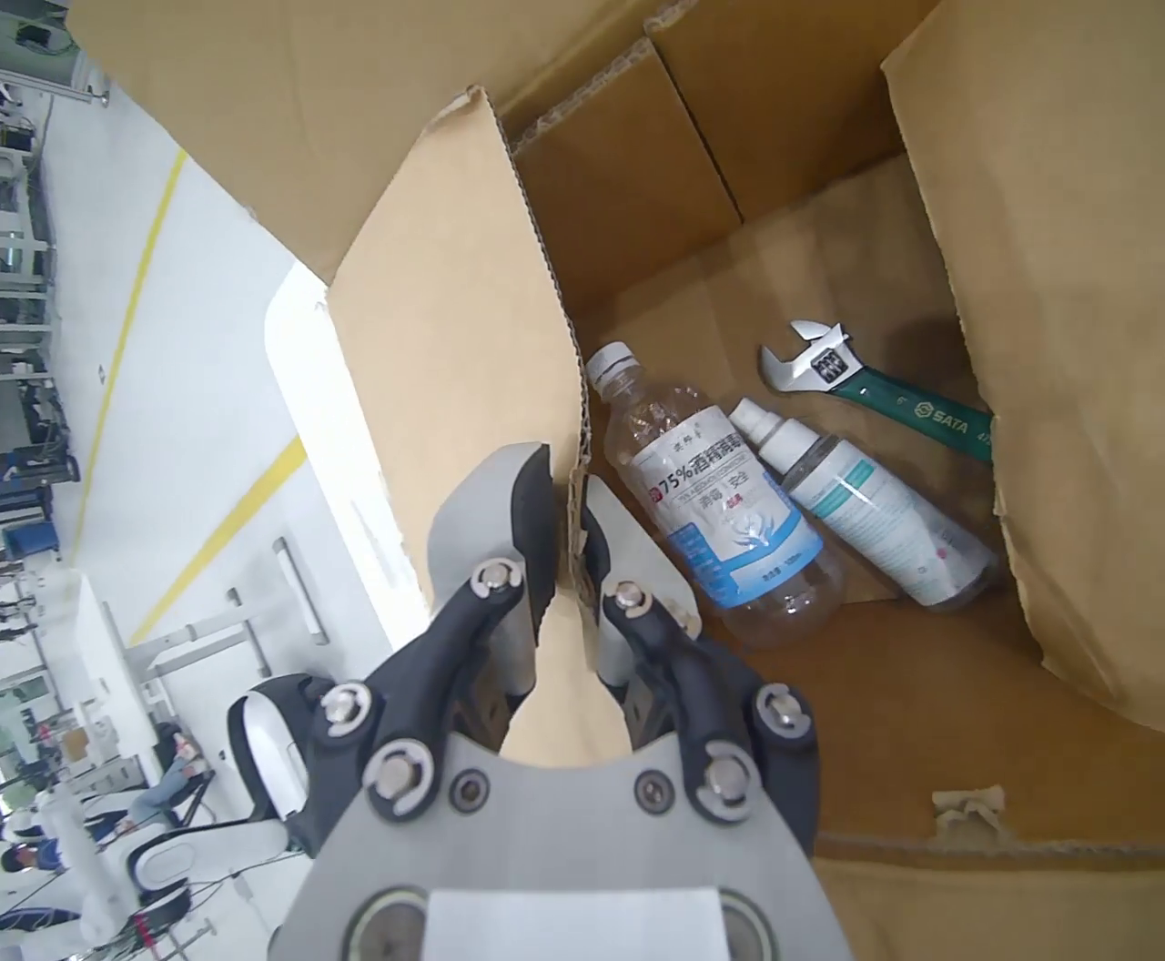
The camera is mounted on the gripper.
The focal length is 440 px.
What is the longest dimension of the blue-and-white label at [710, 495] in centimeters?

9.2 cm.

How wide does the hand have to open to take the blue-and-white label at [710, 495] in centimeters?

5.9 cm.

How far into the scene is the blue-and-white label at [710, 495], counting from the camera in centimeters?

21.4 cm.

